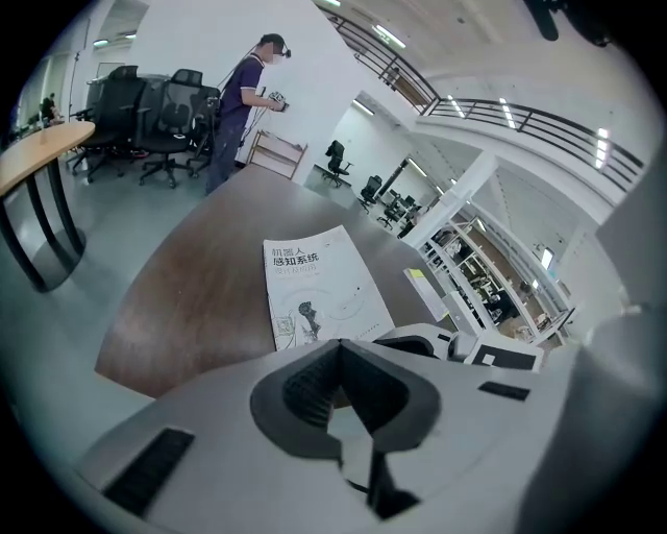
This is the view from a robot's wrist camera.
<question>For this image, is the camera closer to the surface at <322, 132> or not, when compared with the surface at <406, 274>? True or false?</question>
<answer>false</answer>
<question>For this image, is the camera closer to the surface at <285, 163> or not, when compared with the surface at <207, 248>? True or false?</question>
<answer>false</answer>
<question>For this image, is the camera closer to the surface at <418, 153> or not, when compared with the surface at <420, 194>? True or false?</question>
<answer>true</answer>
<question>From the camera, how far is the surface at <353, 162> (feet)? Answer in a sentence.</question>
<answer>The depth of the surface at <353, 162> is 15.1 ft.</answer>
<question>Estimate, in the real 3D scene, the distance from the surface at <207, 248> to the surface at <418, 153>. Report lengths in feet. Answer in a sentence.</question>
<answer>The real-world distance between the surface at <207, 248> and the surface at <418, 153> is approximately 21.8 ft.</answer>
